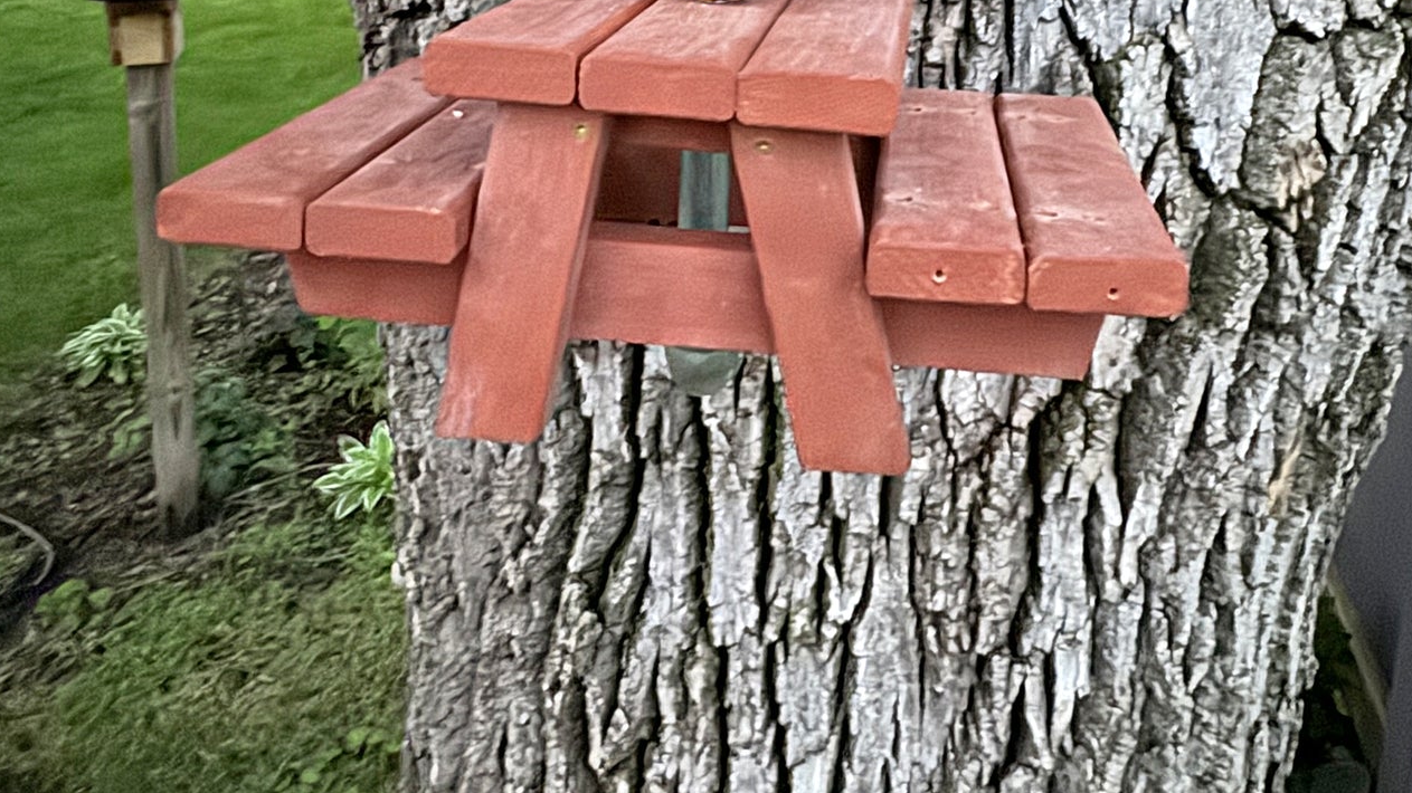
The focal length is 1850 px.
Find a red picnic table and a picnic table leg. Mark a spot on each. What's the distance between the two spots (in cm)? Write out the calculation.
Red picnic table: at (595, 191), depth ≈ 69.5 cm
Picnic table leg: at (822, 299), depth ≈ 69.2 cm
Gap in the image plane ≈ 9.5 cm
Depth gap = 69.5 - 69.2 = 0.3 cm
Straight-line distance = √(gap in the image plane² + depth gap²) = √(9.5² + 0.3²) = 9.5 cm
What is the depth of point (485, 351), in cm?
70.9
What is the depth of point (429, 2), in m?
0.99
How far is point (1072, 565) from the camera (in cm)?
99.3
